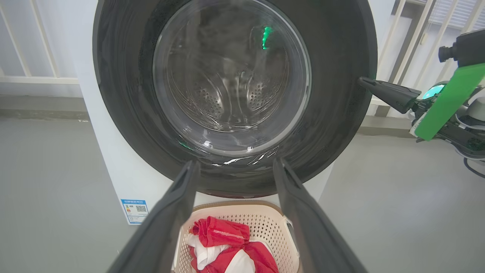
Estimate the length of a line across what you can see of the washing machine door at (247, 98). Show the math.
Physical size ~ 49.2 cm
Edges: (102, 98), (370, 98)
Size in the image = 370 - 102 = 268 px
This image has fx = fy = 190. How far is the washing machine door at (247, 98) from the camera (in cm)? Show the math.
Depth = focal length * physical size / size in the image = 190 * 49.2 / 268 = 34.9 cm
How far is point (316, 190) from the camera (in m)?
0.549
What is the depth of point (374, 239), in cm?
64.0
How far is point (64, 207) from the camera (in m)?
0.645
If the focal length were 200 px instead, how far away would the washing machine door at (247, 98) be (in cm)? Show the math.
Depth = focal length * physical size / size in the image = 200 * 49.2 / 268 = 36.7 cm
